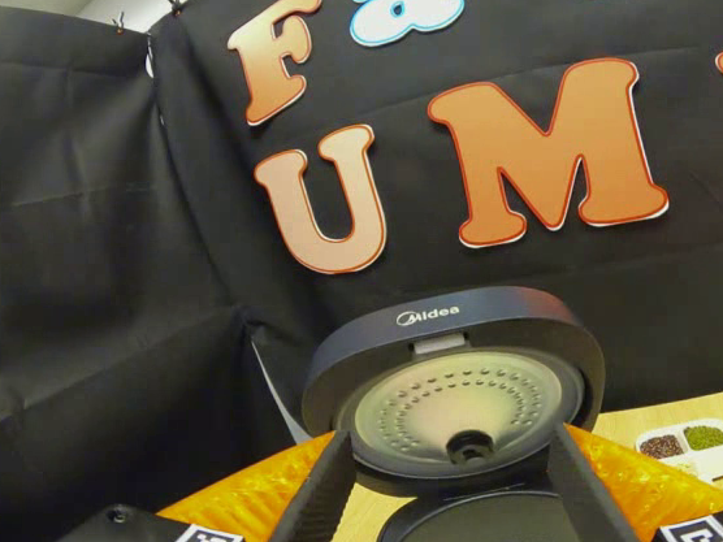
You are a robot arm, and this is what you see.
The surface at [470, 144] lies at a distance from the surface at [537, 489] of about 56.2 cm.
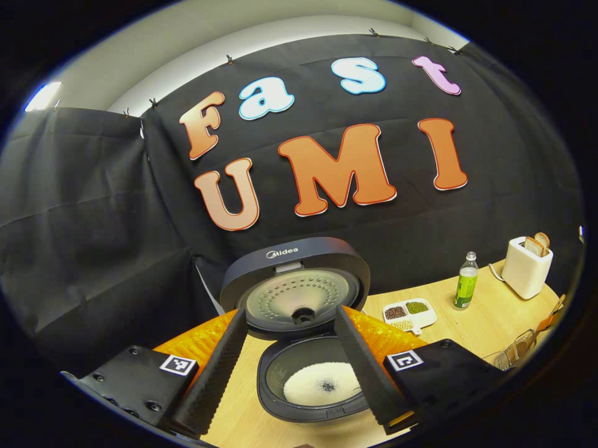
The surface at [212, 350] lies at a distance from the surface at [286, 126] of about 72.1 cm.
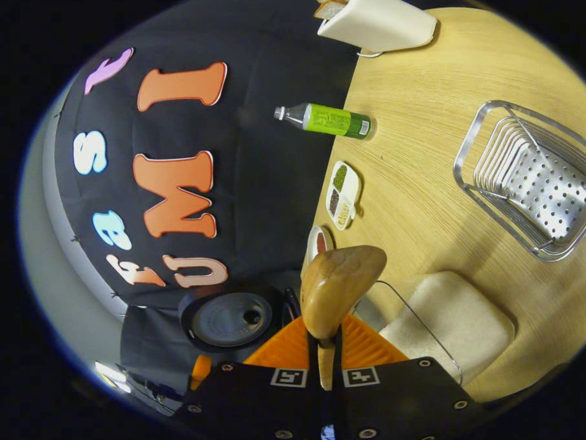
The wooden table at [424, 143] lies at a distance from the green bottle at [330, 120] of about 17.7 cm.
